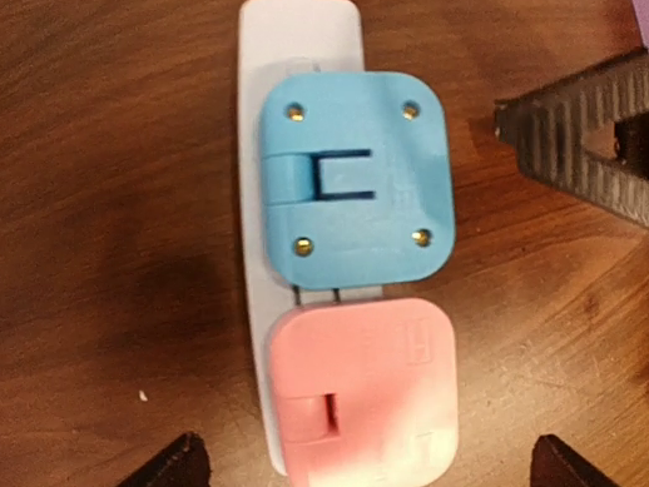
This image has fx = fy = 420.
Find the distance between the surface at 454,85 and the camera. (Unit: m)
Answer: 0.176m
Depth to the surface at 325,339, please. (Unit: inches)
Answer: 4.7in
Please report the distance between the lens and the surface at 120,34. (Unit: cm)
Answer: 15.6cm
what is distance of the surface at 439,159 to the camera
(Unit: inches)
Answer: 4.9in
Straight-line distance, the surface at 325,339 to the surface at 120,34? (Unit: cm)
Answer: 15.4cm
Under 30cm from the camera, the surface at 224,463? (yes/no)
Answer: yes
